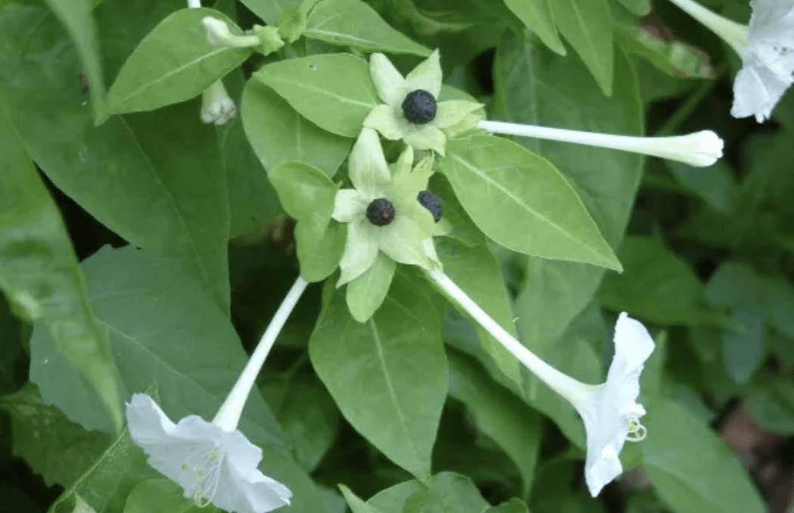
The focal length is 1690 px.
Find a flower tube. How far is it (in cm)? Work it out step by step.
Position in the image: (634, 144)
Opposite edges: (477, 125), (720, 151)
Size in pixels = √((720 - 477)² + (151 - 125)²) = 244 px
Physical size ≈ 4.8 cm
Depth = focal length · physical size / size in pixels = 1690 · 4.8 / 244 = 33.2 cm
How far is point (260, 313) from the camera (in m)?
0.43
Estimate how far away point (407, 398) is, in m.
0.33
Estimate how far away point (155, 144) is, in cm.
33.7
